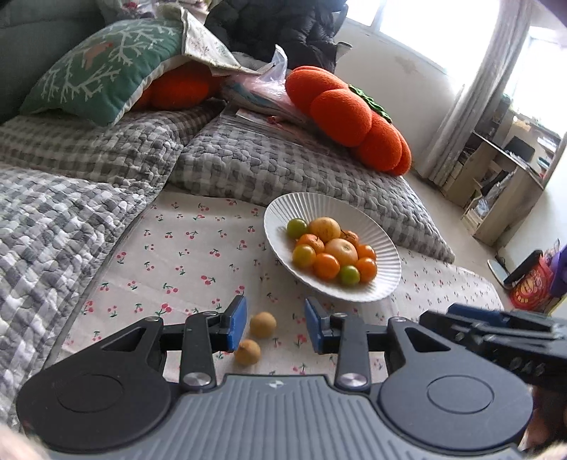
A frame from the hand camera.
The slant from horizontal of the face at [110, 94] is 54°.
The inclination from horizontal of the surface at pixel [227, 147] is 6°.
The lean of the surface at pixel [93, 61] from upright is 46°.
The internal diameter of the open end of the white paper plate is 19.4 centimetres.
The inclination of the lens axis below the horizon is 38°.
